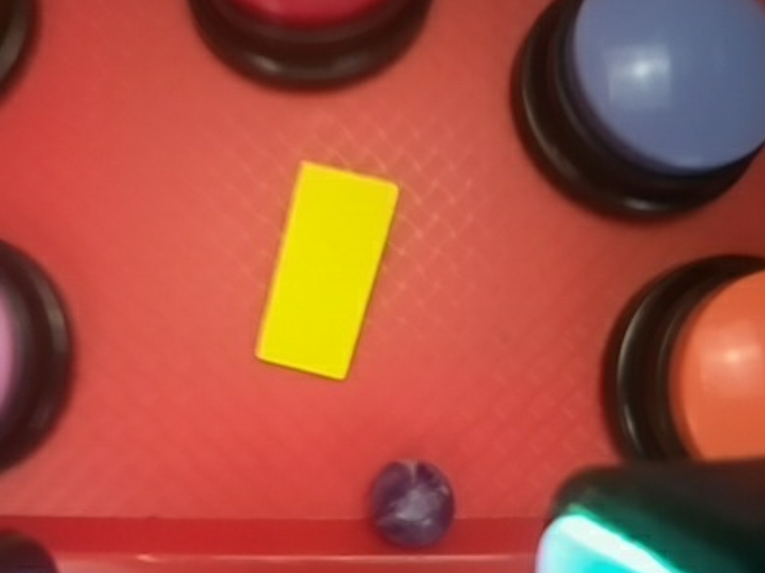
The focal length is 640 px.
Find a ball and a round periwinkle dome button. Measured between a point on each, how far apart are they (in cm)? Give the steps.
Ball: pixel (414, 500), depth ≈ 18.5 cm
Round periwinkle dome button: pixel (675, 41), depth ≈ 18.2 cm
Difference in the image plane ≈ 15.7 cm
Depth difference = 18.5 - 18.2 = 0.3 cm
Total distance = √(difference in the image plane² + depth difference²) = √(15.7² + 0.3²) = 15.7 cm
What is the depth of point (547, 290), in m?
0.21
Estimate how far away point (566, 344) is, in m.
0.21
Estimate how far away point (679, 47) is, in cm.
18.2
